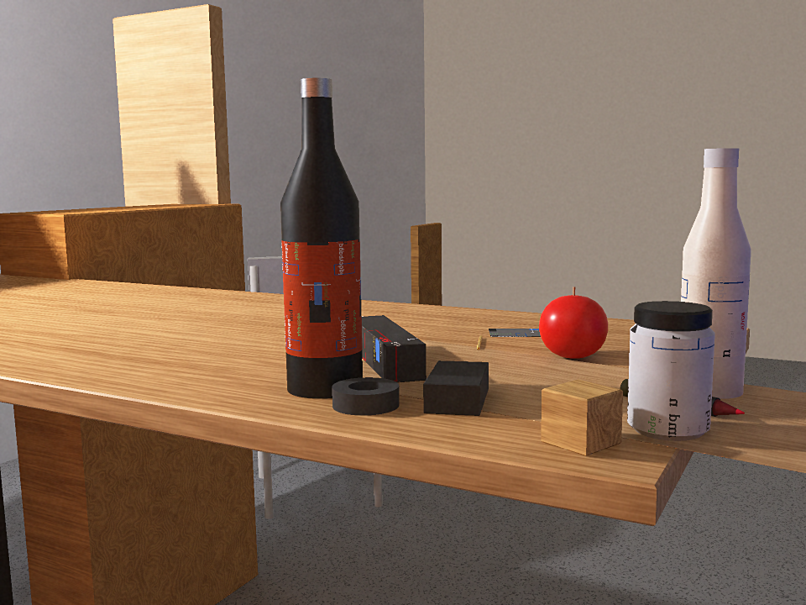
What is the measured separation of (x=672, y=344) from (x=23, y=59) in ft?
10.88

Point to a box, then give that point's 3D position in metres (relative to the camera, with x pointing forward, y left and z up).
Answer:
(392, 350), at (0.820, 0.011, -0.049)

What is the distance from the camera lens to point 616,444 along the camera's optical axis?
630 mm

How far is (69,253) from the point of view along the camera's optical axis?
1696mm

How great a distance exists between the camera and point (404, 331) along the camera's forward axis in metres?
0.89

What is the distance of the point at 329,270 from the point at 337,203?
0.207ft

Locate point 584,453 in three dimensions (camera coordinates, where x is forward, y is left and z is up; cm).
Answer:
(60.7, -13.7, -11.4)

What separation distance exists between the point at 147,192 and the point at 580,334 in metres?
1.70

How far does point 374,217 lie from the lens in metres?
5.49

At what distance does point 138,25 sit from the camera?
220.4cm

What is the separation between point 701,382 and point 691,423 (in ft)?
0.11

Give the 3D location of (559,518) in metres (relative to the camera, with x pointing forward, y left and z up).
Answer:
(2.707, -0.527, -0.725)

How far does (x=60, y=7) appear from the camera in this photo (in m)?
3.38

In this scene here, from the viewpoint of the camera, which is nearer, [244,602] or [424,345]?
[424,345]

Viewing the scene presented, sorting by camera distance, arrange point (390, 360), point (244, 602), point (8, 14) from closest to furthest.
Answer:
point (390, 360) < point (244, 602) < point (8, 14)

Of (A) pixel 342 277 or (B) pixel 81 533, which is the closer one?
(A) pixel 342 277

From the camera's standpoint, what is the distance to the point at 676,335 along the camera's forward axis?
0.62 m

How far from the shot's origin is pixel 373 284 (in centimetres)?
553.7
